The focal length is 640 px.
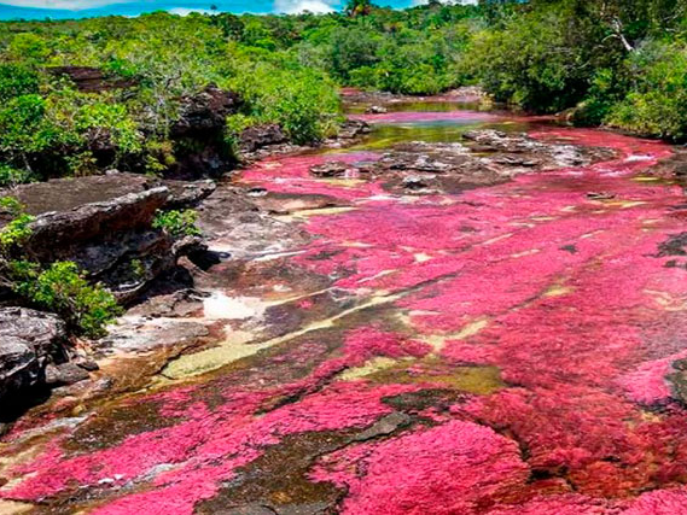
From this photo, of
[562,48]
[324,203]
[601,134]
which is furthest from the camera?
[562,48]

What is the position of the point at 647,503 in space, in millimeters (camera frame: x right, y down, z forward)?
(3700, 2996, 7775)

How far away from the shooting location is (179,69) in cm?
3329

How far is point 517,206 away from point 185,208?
42.8 ft

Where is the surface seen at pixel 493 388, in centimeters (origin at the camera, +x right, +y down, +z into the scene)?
(262, 230, 1116)

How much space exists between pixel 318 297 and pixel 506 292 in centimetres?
479

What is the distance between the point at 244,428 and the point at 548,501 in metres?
4.71

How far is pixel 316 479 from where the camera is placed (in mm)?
8701

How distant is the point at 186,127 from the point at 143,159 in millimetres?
5682

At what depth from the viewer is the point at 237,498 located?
8.24 m

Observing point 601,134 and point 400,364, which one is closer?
point 400,364

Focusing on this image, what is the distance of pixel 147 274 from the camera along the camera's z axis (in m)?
16.5

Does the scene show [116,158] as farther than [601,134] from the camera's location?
No

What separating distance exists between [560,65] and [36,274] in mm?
52795

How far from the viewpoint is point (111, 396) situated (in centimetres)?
1168

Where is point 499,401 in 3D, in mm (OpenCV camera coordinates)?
(2614, 2412, 10713)

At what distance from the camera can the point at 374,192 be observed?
30.2 metres

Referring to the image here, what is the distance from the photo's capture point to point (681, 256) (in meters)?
17.6

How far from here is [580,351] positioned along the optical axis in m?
12.5

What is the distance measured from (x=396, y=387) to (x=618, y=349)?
15.1 ft

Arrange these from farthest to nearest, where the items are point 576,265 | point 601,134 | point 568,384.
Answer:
point 601,134 > point 576,265 > point 568,384

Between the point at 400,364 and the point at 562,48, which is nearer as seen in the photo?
the point at 400,364

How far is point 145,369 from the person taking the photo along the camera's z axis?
1268 centimetres
